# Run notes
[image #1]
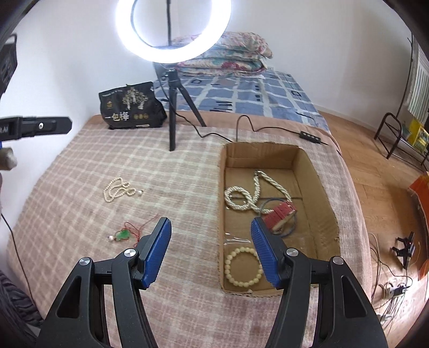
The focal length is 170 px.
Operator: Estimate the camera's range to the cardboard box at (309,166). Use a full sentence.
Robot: The cardboard box at (309,166) sits 272mm from the camera.
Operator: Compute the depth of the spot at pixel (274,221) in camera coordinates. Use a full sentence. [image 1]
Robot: The estimated depth of the spot at pixel (274,221) from the camera is 213mm.
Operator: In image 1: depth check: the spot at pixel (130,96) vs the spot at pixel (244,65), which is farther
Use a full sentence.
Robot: When the spot at pixel (130,96) and the spot at pixel (244,65) are compared by camera distance, the farther is the spot at pixel (244,65).
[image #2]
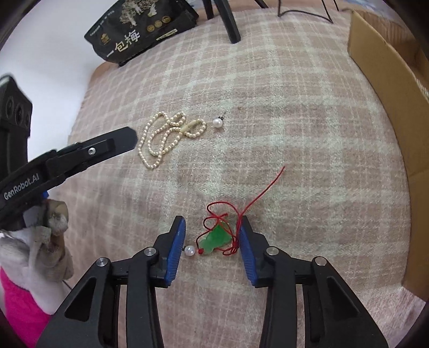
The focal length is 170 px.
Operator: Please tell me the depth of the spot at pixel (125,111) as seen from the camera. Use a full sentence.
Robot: The spot at pixel (125,111) lies at roughly 215mm from the camera.
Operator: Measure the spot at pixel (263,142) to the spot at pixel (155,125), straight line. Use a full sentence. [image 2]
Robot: Taking depth into account, the spot at pixel (263,142) and the spot at pixel (155,125) are 123mm apart.
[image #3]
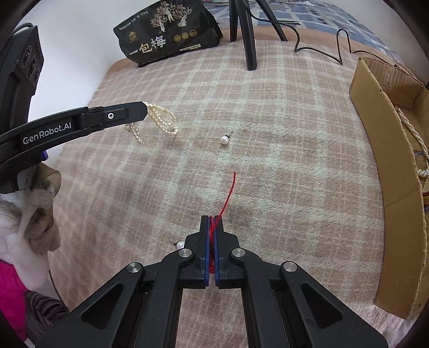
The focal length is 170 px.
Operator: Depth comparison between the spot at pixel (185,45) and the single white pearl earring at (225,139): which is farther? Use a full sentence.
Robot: Of the spot at pixel (185,45) and the single white pearl earring at (225,139), the one farther from the camera is the spot at pixel (185,45).
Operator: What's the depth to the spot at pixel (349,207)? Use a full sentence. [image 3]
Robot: The spot at pixel (349,207) has a depth from the camera of 104mm.
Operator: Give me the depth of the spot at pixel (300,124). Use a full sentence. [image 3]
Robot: The picture puts the spot at pixel (300,124) at a depth of 146mm.
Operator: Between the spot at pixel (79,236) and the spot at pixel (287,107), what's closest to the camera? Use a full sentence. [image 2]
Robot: Of the spot at pixel (79,236) and the spot at pixel (287,107), the lower depth value goes to the spot at pixel (287,107).
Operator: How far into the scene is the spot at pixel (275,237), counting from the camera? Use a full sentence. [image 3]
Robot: The distance between the lens and the spot at pixel (275,237) is 119mm.
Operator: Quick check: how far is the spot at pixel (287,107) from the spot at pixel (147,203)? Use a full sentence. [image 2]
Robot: Measured in 3D, the distance from the spot at pixel (287,107) to the spot at pixel (147,203) is 157mm.
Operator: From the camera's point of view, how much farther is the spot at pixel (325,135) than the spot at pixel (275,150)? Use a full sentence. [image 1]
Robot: The camera's distance to the spot at pixel (325,135) is greater than its distance to the spot at pixel (275,150) by 133mm.
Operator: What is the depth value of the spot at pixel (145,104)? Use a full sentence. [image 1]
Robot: In camera coordinates, the spot at pixel (145,104) has a depth of 428mm.
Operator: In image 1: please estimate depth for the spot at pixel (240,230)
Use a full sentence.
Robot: Along the camera's viewing axis, the spot at pixel (240,230) is 253mm out.
